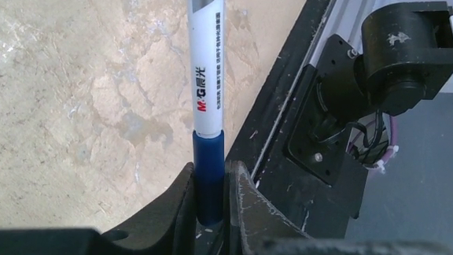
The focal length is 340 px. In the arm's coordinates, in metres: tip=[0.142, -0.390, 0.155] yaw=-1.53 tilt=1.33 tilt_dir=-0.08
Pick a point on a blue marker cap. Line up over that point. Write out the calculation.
Blue marker cap: at (208, 147)
Going straight down, the gripper lands at: (141, 213)
Error right in the image ≈ -0.017 m (measured in the arm's xy plane; from this camera angle, the point appears right of the landing spot)
Error up in the image ≈ -0.003 m
Image right, in the arm's axes = (cos(yaw), sin(yaw)) = (cos(-1.53), sin(-1.53)) = (0.041, -0.999)
Image up, in the arm's axes = (-sin(yaw), cos(yaw)) = (0.999, 0.041)
Move = error right · image right + error up · image up = -0.017 · (0.041, -0.999) + (-0.003) · (0.999, 0.041) = (-0.004, 0.017) m
New position = tip + move = (0.142, -0.390) + (-0.004, 0.017) = (0.138, -0.373) m
Length of the move = √((-0.004)² + 0.017²) = 0.017 m
Lined up before the move (within 0.02 m)? 0.017 < 0.02, so yes
